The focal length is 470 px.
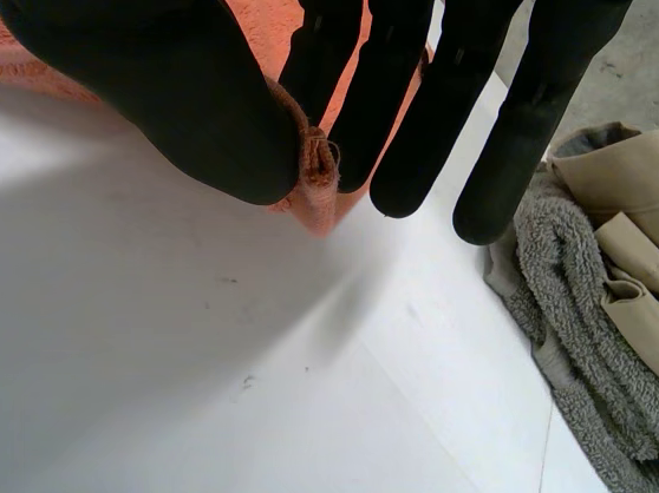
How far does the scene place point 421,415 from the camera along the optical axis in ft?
0.618

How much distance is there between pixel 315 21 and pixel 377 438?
0.139 meters

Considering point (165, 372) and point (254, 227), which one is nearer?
point (165, 372)

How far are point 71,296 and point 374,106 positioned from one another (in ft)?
0.315

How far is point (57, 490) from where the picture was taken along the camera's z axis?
0.103 m

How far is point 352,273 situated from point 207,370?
83 millimetres

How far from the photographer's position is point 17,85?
0.460ft

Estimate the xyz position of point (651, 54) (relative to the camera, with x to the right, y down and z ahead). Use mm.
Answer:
(378, -225, 526)

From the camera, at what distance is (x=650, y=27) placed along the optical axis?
51.6 centimetres

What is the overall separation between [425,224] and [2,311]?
0.672 ft

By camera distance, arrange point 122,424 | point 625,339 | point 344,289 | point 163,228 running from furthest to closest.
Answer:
point 625,339 → point 344,289 → point 163,228 → point 122,424

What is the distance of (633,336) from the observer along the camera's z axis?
22.7 centimetres

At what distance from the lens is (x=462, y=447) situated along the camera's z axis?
0.195 meters

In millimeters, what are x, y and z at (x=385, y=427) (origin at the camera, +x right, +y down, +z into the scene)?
(21, 67, 173)

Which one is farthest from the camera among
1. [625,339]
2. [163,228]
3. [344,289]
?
[625,339]

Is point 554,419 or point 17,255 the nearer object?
point 17,255

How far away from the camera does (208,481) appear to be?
12.4cm

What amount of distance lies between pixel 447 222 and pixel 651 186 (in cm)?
10.7

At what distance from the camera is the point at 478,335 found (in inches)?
9.65

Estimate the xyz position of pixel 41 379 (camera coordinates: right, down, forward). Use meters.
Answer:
(-0.067, 0.031, 0.110)

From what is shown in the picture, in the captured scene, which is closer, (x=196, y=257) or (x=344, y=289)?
(x=196, y=257)

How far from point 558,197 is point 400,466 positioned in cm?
17.7

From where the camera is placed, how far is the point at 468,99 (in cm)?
12.5
